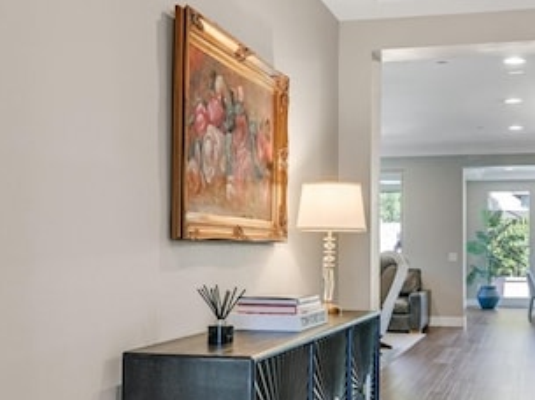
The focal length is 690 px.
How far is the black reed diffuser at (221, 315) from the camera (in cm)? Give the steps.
Edge pixels: (216, 284), (216, 348)
Physical span ≈ 21.9 cm
Span in the image = 348 − 284 = 64 px
Distance = focal length × physical span / span in the image = 690 × 21.9 / 64 = 236.1 cm
